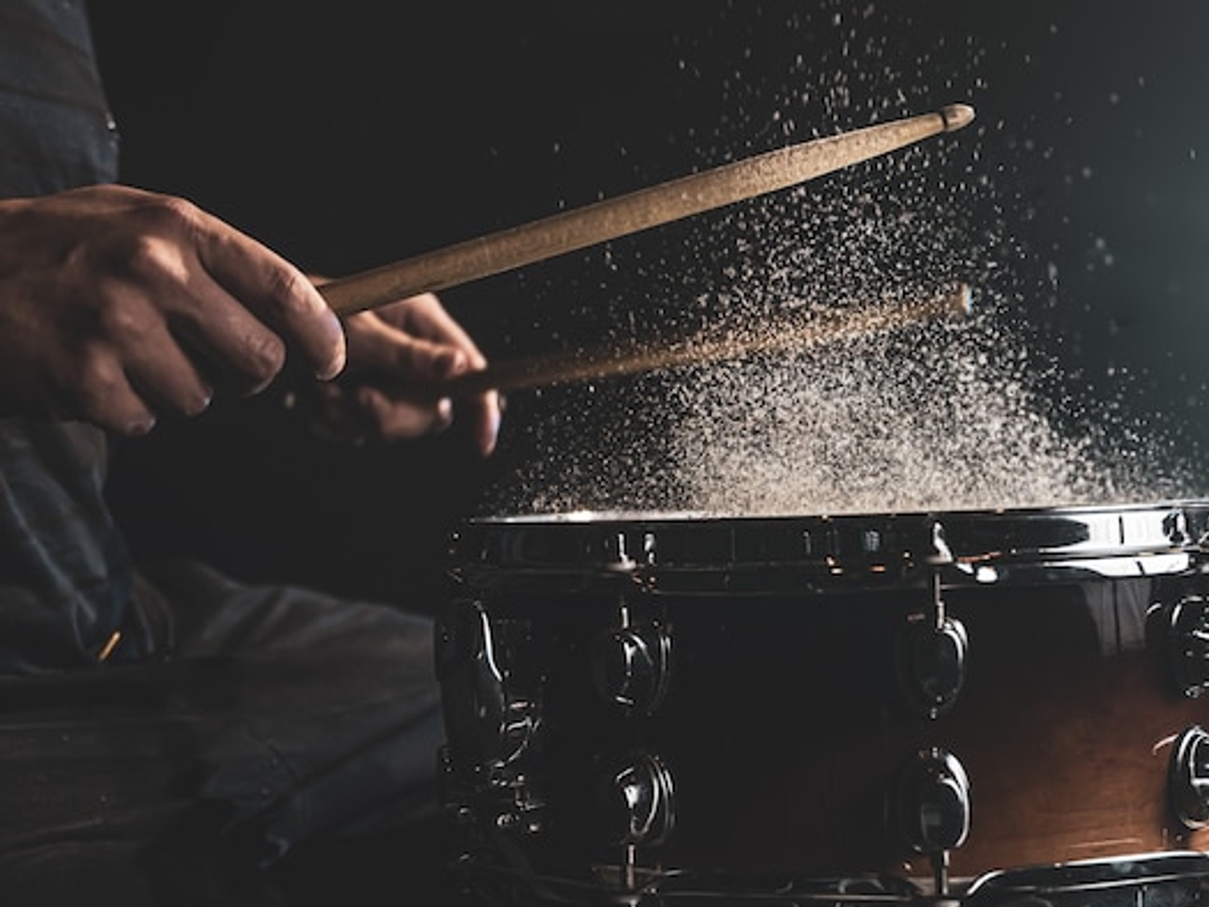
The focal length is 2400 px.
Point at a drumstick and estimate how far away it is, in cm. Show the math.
Location: (629, 210)
Opposite edges: (325, 298), (975, 113)
Size in the image = sqrt((975 - 325)^2 + (298 - 113)^2) = 676 px
True size ≈ 30.2 cm
Distance from the camera = focal length * true size / size in the image = 2400 * 30.2 / 676 = 107.2 cm
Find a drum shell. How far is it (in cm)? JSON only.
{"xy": [857, 723], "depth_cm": 97.5}
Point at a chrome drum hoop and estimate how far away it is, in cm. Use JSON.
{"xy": [871, 544], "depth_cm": 96.7}
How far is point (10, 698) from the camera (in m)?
1.18
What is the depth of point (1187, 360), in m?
1.53
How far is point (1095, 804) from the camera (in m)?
0.99
